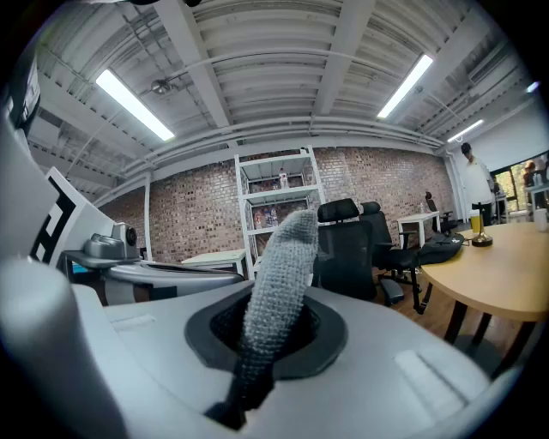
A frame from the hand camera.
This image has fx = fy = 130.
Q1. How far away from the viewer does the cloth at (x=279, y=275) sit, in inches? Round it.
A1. about 3 in

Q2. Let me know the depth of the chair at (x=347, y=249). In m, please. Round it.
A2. about 0.89 m

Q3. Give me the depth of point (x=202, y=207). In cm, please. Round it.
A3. about 217 cm

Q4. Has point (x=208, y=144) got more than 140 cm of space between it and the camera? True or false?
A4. true

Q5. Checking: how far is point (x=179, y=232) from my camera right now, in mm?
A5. about 2133 mm

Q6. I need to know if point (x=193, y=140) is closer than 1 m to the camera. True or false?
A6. false

